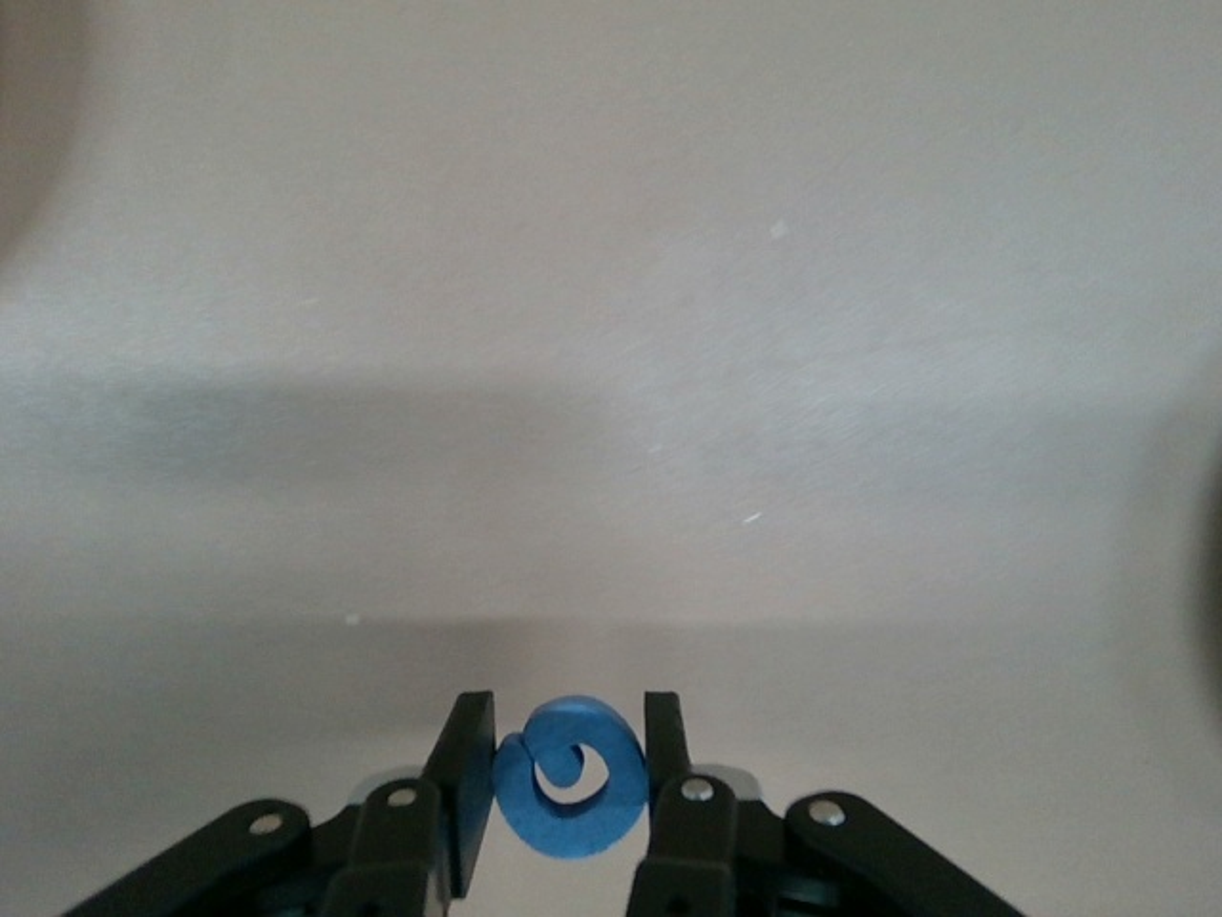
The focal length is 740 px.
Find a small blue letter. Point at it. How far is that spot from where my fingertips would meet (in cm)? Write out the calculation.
Where the fingertips would meet: at (566, 730), depth ≈ 16.4 cm
Small blue letter: at (566, 774), depth ≈ 15.1 cm
Ahead = object depth − fingertip depth = 15.1 − 16.4 = -1.3 cm
Right of the fingertips ≈ 0.1 cm
Down from the fingertips ≈ 0.4 cm
Total distance = √(ahead² + right² + down²) = √((-1.3)² + 0.1² + 0.4²) = 1.4 cm
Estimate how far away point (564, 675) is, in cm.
22.6
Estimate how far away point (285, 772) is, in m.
0.222
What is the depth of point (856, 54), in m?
0.219
